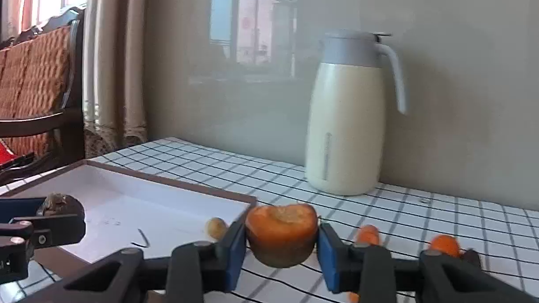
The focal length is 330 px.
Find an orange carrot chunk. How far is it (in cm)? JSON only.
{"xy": [281, 233], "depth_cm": 13.3}
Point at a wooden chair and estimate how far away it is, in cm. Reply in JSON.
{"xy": [24, 99], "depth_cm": 105.3}
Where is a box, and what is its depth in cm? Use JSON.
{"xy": [157, 205], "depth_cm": 47.7}
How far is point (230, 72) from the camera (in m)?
0.767
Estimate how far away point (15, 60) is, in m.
1.203
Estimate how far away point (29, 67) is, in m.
1.070
